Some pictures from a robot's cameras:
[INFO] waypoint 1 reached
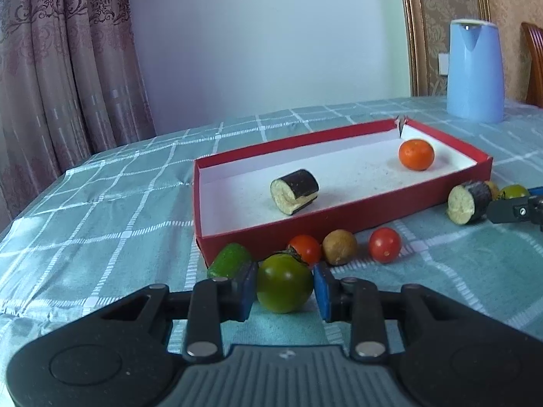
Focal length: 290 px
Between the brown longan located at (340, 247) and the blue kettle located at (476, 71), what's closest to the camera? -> The brown longan
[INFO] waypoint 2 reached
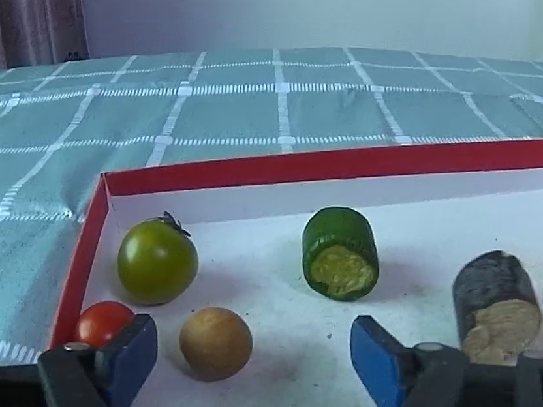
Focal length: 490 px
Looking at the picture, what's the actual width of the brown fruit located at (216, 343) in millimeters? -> 26 millimetres
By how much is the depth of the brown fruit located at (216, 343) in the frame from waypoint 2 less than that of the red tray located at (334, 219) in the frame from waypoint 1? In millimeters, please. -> 57 millimetres
